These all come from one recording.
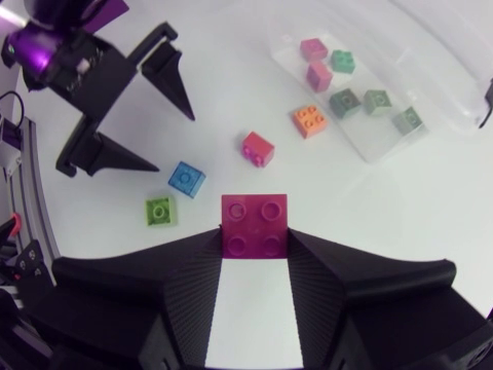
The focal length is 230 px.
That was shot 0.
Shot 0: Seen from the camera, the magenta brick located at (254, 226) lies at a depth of 10 centimeters.
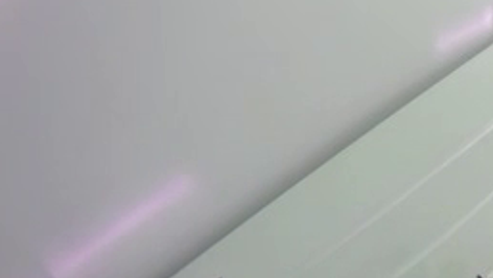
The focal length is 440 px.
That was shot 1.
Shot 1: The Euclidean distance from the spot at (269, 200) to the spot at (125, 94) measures 23 centimeters.
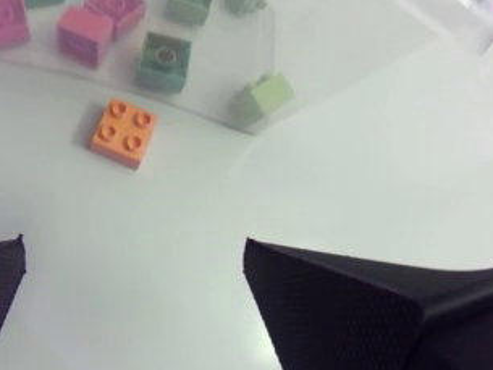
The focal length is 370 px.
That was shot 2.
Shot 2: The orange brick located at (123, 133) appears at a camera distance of 20 centimeters.
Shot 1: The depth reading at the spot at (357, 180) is 49 centimeters.
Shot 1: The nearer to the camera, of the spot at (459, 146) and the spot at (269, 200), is the spot at (459, 146).
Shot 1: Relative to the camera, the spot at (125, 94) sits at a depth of 43 centimeters.
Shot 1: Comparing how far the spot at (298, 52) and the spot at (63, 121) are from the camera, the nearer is the spot at (63, 121).
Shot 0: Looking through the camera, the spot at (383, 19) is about 35 centimeters away.
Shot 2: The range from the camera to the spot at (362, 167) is 30 centimeters.
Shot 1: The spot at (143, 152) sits 46 centimeters from the camera.
